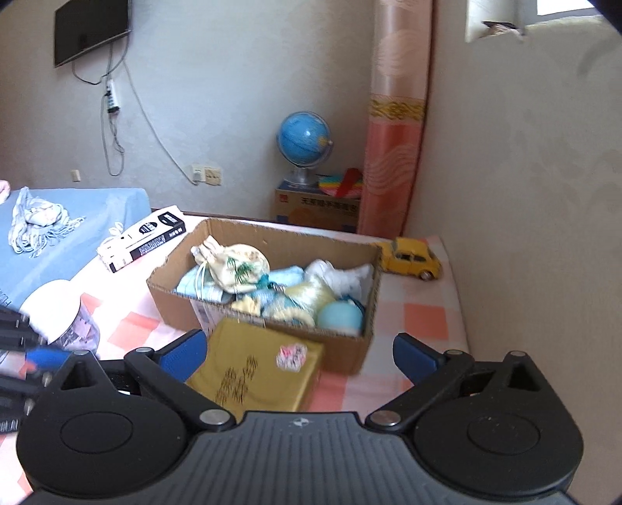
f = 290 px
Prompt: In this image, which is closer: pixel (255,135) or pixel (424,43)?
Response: pixel (424,43)

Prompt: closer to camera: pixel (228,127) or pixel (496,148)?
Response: pixel (496,148)

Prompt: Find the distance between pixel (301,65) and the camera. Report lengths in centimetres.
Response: 96.5

